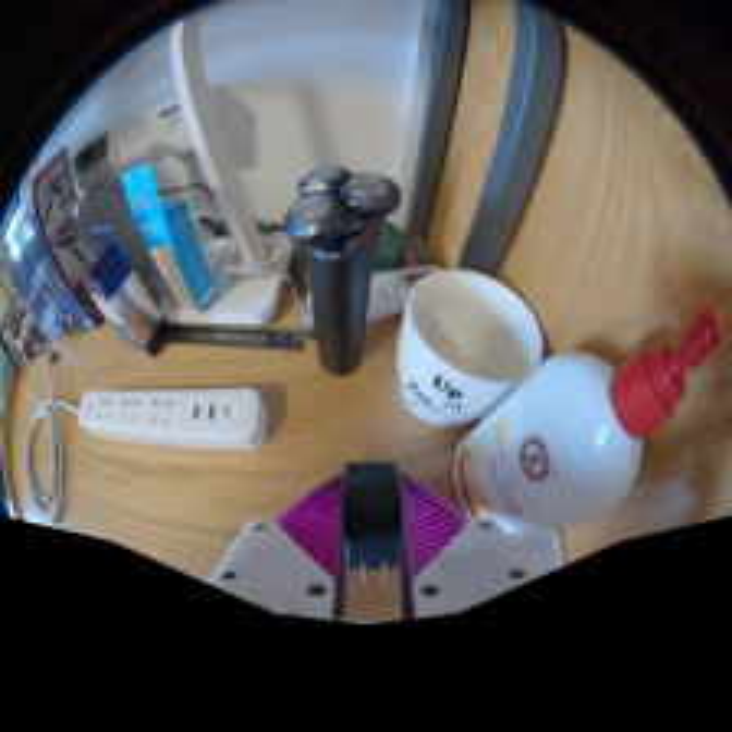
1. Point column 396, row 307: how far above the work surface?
Point column 396, row 307 is 2.1 cm above the work surface.
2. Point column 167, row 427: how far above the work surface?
Point column 167, row 427 is 2.8 cm above the work surface.
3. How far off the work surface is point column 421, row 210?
Point column 421, row 210 is 4.4 cm above the work surface.
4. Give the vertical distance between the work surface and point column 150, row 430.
Measured up from the work surface, point column 150, row 430 is at 2.7 cm.
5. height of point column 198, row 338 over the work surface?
Relative to the work surface, the height of point column 198, row 338 is 0.0 cm.
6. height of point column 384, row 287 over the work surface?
Measured up from the work surface, point column 384, row 287 is at 2.9 cm.
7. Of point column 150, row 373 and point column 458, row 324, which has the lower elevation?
The one that's lower is point column 150, row 373.
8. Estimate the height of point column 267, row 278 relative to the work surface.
Point column 267, row 278 is 2.7 cm above the work surface.
